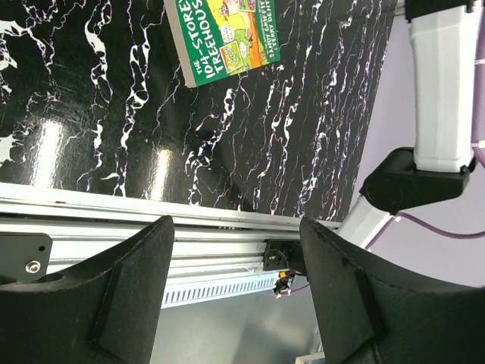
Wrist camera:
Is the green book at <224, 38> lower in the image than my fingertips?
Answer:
No.
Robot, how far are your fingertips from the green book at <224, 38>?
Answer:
37.4 centimeters away.
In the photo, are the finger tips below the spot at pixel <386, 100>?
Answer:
Yes.
